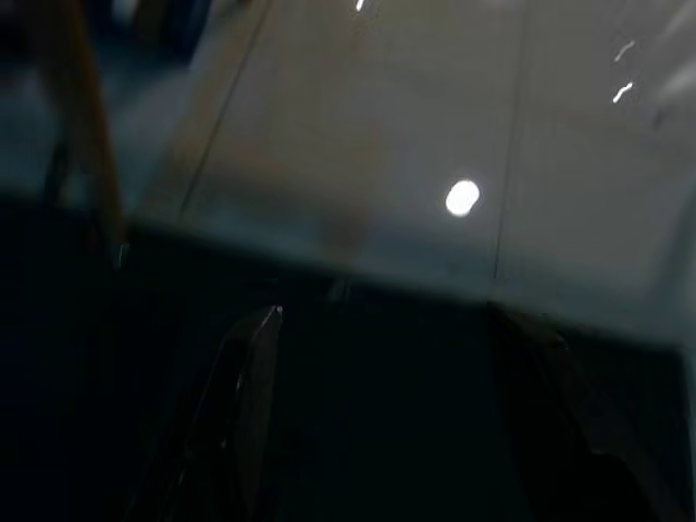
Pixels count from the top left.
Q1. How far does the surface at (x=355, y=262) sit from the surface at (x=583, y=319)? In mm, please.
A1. Roughly 424mm in a straight line.

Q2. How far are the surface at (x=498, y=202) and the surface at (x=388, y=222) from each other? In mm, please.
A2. The distance is about 223mm.

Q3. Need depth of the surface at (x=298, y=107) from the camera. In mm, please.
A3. Roughly 892mm.

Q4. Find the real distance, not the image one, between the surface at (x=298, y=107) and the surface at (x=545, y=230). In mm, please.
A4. Roughly 539mm.

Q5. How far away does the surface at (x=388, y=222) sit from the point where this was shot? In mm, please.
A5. 837mm from the camera.

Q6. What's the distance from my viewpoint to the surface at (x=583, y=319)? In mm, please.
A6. 805mm from the camera.

